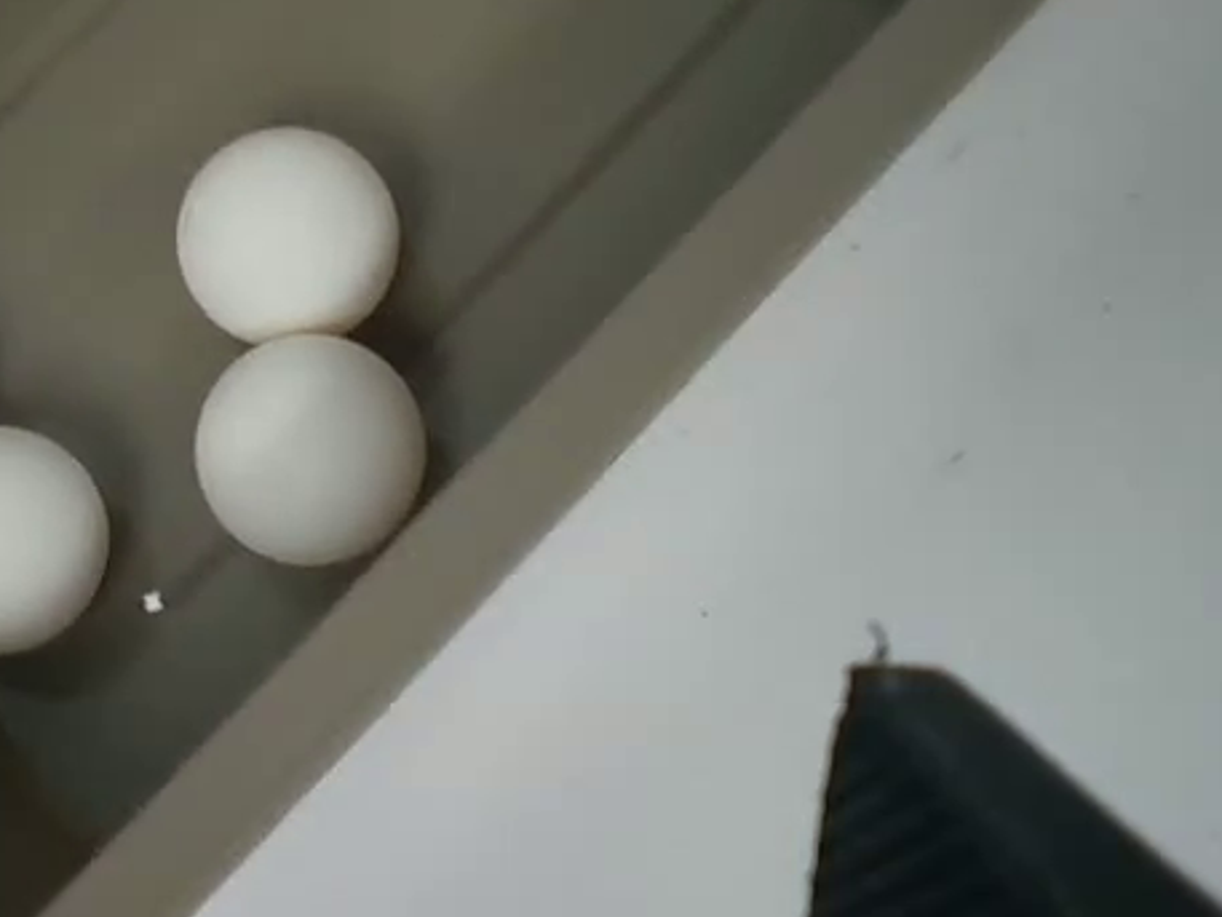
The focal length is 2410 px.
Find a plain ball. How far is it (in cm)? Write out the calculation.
Pixel: (311, 421)
Opposite edges: (310, 335), (310, 565)
Apparent size = 565 - 335 = 230 px
Real size ≈ 3.9 cm
Distance from the camera = focal length * real size / apparent size = 2410 * 3.9 / 230 = 40.9 cm
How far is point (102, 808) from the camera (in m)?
0.42
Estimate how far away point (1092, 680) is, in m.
0.41
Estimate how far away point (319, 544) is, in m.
0.41
